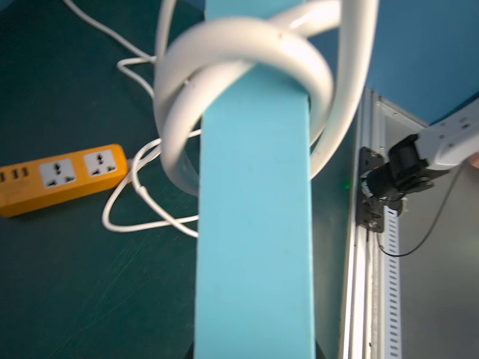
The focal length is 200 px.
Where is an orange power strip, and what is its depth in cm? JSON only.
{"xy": [17, 189], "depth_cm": 24.1}
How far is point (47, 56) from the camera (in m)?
0.323
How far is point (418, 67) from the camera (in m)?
0.508
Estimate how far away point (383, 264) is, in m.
0.414
